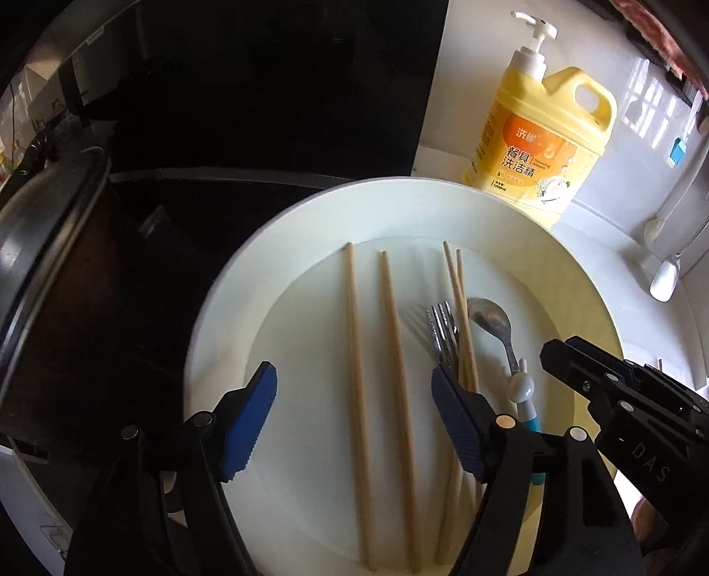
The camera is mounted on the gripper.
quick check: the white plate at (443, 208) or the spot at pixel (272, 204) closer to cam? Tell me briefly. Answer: The white plate at (443, 208) is in front.
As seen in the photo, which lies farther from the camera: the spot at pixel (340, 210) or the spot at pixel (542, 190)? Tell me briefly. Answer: The spot at pixel (542, 190) is further.
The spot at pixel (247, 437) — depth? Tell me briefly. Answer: It's about 78 mm away.
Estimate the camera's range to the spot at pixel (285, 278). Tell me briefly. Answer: Around 188 mm.
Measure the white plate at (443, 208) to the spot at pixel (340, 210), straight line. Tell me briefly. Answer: My estimate is 85 mm.
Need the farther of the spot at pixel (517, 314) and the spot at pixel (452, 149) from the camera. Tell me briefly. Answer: The spot at pixel (452, 149) lies farther out.
